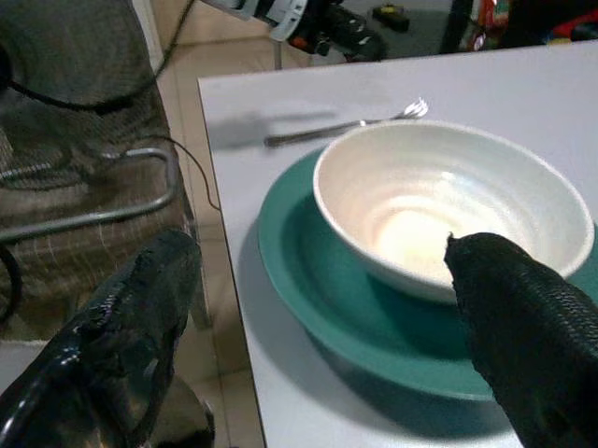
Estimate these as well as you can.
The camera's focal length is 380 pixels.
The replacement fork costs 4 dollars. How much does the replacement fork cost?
It costs 4 dollars.

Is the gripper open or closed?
The gripper is open.

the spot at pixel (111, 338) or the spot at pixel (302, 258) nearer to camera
the spot at pixel (111, 338)

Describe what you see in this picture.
A white bowl sits on a teal plate on a pale table with a fork behind it, between two dark gripper fingers, with a metal-framed chair to the left.

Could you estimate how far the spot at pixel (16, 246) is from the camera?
approximately 62.7 centimeters

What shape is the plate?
The plate is round.

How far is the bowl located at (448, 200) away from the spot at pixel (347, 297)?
approximately 10.8 centimeters

